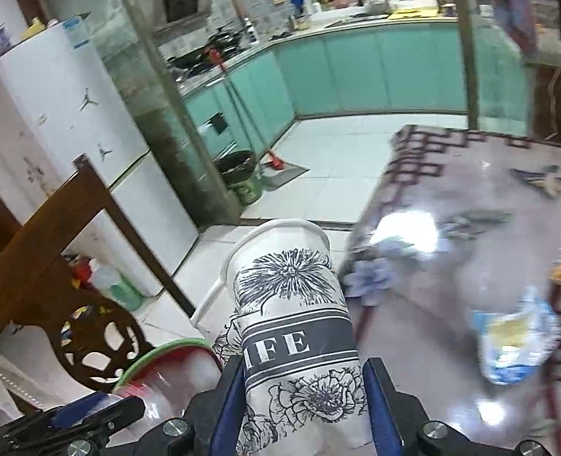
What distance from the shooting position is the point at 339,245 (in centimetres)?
149.6

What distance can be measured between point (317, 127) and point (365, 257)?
2409mm

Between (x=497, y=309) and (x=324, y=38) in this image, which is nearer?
(x=497, y=309)

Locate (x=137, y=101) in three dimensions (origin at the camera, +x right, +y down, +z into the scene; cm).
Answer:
(-74.4, -68.3, 154.6)

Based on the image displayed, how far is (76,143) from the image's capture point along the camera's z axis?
4.012 ft

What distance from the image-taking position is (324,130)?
8.303 ft

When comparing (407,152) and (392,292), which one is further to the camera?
(407,152)

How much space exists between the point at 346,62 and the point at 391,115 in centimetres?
53.8

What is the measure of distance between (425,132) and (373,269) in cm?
34.1

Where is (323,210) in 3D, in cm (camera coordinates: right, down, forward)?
(22.1, -9.0, 173.2)

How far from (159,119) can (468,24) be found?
4.709 feet

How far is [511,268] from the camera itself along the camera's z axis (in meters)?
0.301

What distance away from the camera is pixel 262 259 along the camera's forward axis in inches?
5.60

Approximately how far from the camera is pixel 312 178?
2.015m

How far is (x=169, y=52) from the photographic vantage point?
2.234m

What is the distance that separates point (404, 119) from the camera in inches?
90.82

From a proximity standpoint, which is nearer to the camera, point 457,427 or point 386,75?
point 457,427

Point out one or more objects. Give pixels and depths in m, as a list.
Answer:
- crumpled blue-white wrapper (514, 341): 0.230 m
- white paper cup (296, 347): 0.114 m
- bin (171, 363): 0.491 m
- patterned table (512, 408): 0.196 m
